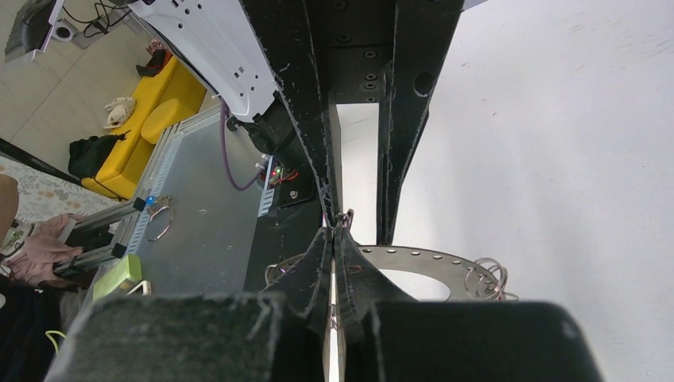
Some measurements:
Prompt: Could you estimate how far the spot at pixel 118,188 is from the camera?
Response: 229.8 cm

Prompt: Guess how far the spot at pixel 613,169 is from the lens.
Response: 37.2 cm

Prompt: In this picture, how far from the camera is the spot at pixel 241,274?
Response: 55.2 cm

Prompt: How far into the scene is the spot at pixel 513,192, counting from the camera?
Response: 41.1 cm

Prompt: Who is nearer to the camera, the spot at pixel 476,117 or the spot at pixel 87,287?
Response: the spot at pixel 476,117

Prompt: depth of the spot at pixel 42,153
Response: 224.7 cm

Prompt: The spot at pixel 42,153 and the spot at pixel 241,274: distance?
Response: 250.3 cm

